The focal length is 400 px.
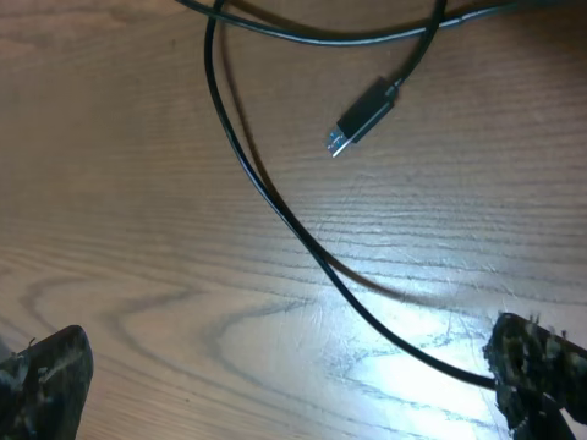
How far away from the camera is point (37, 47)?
0.930 ft

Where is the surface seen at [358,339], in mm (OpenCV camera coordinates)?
(38, 71, 236)

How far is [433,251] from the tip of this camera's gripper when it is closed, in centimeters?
13.7

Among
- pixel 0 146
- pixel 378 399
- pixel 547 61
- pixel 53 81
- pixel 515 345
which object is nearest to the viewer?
pixel 515 345

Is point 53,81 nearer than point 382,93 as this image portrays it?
No

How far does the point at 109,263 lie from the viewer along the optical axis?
12.06 inches

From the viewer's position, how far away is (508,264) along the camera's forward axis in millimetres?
195

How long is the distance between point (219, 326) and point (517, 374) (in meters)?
0.219

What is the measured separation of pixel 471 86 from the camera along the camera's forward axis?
0.601 feet

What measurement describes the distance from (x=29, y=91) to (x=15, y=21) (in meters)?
0.050

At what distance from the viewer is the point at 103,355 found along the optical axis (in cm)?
33.7

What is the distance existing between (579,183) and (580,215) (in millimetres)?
14

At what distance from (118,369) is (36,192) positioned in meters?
0.165

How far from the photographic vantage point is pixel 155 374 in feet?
1.035

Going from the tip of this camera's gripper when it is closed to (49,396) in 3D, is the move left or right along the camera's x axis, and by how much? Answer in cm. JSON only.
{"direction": "left", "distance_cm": 4.6}

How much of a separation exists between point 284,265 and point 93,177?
0.163m

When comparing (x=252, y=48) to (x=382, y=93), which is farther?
(x=252, y=48)

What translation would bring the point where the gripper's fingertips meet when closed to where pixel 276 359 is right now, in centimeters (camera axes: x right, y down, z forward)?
(-0.7, 5.9, 16.9)

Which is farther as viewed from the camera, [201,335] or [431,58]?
[201,335]

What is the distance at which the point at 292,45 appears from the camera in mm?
211

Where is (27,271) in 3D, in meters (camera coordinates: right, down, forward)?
(-0.245, 0.048, 0.354)

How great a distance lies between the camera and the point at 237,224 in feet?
0.822

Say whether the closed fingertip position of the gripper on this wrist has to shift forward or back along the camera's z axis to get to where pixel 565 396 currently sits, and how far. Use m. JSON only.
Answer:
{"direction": "back", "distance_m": 0.022}

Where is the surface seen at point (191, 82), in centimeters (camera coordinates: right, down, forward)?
(-6.3, -8.4, 24.0)

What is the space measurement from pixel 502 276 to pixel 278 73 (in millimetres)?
156

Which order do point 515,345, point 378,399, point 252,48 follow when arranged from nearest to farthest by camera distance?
point 515,345, point 252,48, point 378,399

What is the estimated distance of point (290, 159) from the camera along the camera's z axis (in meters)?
0.226
